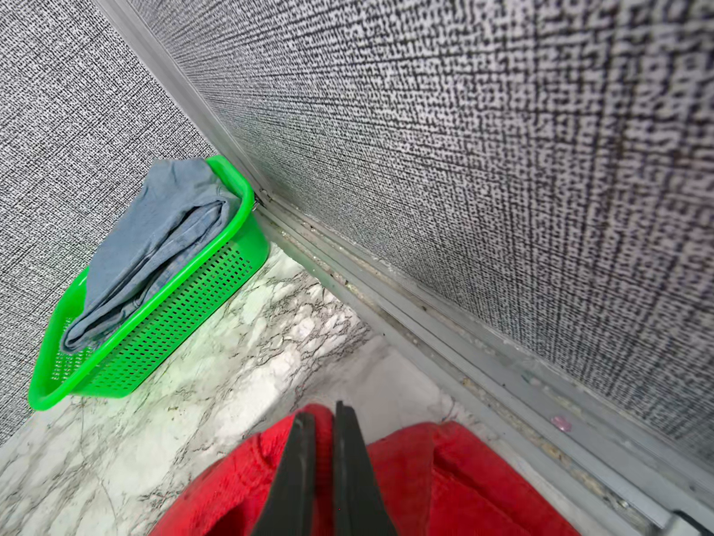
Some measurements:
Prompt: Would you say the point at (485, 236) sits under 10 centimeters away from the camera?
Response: No.

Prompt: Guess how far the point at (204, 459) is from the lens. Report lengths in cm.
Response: About 30.2 centimeters.

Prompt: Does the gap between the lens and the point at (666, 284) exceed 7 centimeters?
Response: Yes.

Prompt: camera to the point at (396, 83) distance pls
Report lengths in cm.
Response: About 15.5 centimeters.

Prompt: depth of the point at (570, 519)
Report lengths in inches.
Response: About 7.6 inches.

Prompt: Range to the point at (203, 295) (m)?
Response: About 0.379 meters.

